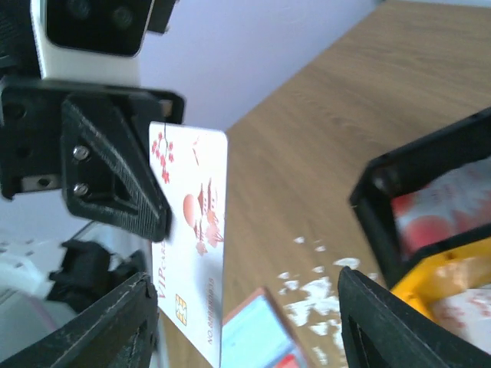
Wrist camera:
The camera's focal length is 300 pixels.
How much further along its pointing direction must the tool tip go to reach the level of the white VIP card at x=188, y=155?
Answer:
Still 1.1 in.
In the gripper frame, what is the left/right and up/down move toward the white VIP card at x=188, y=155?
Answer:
It's 0.8 in left and 1.4 in up in the gripper's frame.
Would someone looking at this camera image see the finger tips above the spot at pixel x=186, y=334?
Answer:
Yes.
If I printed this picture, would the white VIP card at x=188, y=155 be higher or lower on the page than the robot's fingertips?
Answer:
In the picture, the white VIP card at x=188, y=155 appears higher than the robot's fingertips.
